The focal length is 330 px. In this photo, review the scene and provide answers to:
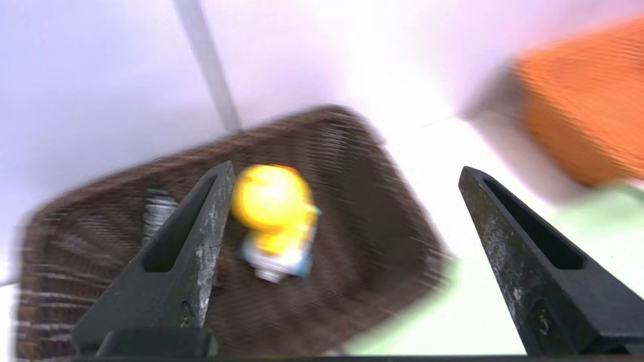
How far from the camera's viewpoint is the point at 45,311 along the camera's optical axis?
0.769 feet

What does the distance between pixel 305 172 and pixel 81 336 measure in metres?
0.315

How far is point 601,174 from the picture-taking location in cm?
33.8

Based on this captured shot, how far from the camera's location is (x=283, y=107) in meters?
0.321

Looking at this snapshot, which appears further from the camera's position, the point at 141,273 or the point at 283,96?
the point at 283,96

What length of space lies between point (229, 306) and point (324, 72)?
24.4cm

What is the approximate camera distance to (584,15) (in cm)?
38.1

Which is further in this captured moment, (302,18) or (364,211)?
(364,211)

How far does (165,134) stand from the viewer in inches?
11.43

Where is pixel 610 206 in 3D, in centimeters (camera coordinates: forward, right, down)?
(36.0, 32.4, 2.6)

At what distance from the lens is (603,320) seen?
0.209 feet

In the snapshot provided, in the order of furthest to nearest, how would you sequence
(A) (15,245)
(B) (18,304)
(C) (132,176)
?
(A) (15,245) → (C) (132,176) → (B) (18,304)

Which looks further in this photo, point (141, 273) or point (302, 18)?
point (302, 18)

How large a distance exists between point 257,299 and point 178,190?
131mm

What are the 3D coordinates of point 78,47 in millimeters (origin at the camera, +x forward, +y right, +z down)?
(210, -159, -89)

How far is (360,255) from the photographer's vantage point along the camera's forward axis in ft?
1.099

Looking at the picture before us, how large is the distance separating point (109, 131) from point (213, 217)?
0.226 metres

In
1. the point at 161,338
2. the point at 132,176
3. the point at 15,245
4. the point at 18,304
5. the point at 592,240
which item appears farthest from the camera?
the point at 592,240

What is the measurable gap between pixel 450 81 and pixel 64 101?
1.254 ft

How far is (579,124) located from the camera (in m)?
0.324

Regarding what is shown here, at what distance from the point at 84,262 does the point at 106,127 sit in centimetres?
12.8

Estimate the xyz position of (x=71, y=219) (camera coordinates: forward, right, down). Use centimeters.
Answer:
(27.9, -21.8, 3.2)

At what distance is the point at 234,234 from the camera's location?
0.353m
